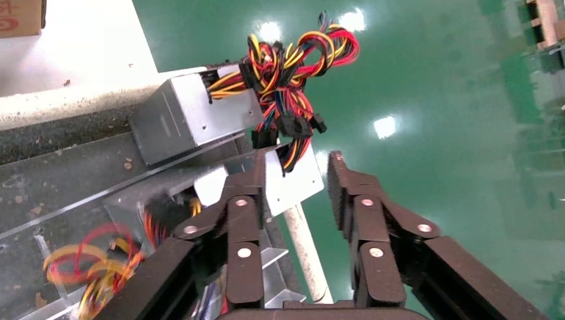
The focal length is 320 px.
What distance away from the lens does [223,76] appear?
300 millimetres

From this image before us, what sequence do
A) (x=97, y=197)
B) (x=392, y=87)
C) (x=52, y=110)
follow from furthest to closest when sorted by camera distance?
(x=392, y=87), (x=97, y=197), (x=52, y=110)

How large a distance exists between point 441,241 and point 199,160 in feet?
1.165

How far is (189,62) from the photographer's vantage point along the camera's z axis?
1452 mm

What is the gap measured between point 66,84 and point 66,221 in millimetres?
251

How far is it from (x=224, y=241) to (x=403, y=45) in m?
2.539

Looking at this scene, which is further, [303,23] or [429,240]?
[303,23]

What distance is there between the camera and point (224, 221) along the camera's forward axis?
114mm

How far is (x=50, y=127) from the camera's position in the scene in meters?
0.315

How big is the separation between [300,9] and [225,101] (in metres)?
1.758

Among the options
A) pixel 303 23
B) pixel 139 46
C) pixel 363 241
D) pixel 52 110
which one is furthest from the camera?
pixel 303 23

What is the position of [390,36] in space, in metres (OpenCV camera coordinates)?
(0.761, -0.871, 2.254)

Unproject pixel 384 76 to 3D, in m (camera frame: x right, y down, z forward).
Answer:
(0.685, -0.563, 2.169)

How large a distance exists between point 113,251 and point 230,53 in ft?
4.437

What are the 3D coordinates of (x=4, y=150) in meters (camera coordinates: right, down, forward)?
(-0.286, -0.009, 0.320)

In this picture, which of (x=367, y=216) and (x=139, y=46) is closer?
(x=367, y=216)

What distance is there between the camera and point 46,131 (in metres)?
0.322

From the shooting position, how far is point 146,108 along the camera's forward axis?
338mm

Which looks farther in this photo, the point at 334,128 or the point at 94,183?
the point at 334,128

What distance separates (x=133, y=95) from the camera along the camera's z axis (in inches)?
13.25

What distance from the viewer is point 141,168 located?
1.323ft

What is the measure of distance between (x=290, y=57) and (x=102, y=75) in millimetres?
387

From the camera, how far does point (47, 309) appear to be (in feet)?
1.060
